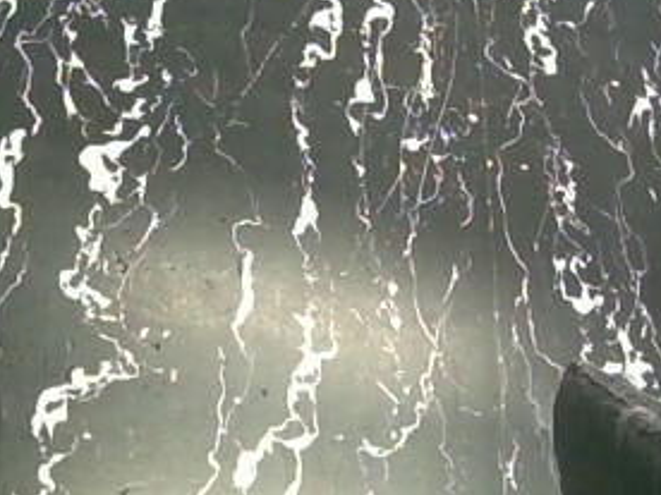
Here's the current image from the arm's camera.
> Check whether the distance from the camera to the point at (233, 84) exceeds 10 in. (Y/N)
Y
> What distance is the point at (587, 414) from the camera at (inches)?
About 5.4 in.
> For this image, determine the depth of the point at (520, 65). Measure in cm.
Close to 69.2 cm.
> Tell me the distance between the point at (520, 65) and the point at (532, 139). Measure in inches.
About 2.5 in.
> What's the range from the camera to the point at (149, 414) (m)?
It's roughly 0.489 m from the lens.
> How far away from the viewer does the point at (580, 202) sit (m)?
Approximately 0.652 m.
